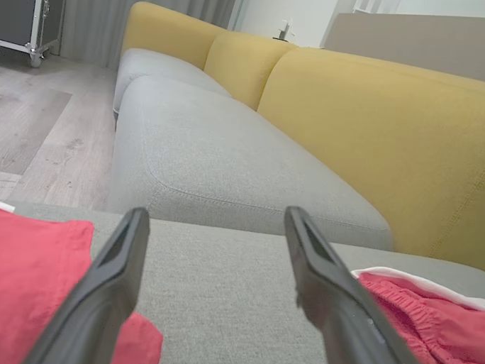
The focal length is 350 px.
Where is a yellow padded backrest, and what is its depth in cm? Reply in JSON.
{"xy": [458, 151], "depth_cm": 68.9}
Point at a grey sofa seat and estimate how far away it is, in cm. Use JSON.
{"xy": [209, 167], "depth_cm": 63.7}
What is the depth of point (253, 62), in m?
1.72
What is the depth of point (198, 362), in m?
0.21
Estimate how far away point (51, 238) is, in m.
0.22
